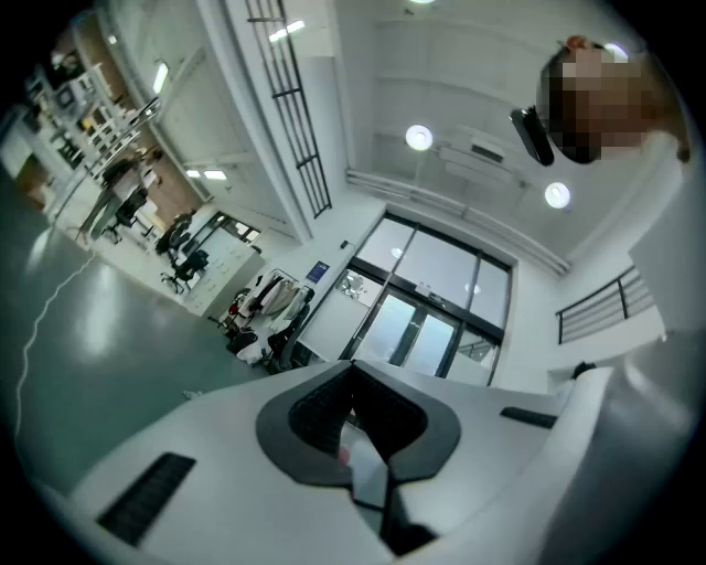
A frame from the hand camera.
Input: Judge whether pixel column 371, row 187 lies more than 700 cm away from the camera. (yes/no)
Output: No.
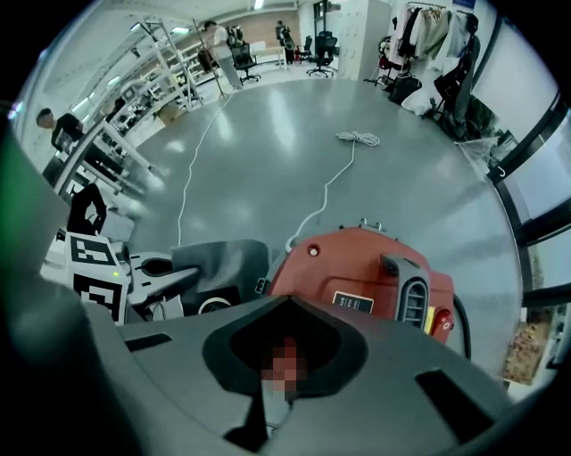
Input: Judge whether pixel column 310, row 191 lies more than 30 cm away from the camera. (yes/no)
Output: Yes.
